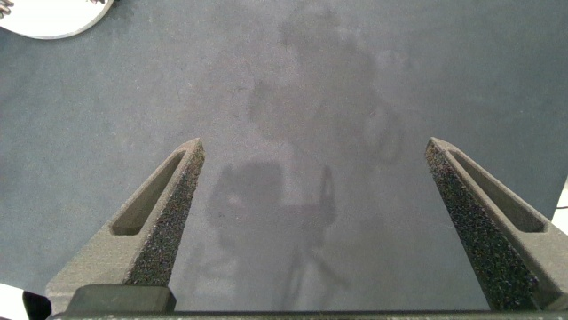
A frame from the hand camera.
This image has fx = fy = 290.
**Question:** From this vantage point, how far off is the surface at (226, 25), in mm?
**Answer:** 296 millimetres

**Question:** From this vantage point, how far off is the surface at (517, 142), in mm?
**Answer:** 328 millimetres

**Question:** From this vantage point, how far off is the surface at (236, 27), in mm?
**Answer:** 297 millimetres

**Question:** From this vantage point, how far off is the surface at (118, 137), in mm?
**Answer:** 283 millimetres

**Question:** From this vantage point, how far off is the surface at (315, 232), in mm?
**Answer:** 302 millimetres

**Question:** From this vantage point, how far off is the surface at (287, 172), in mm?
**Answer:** 300 millimetres

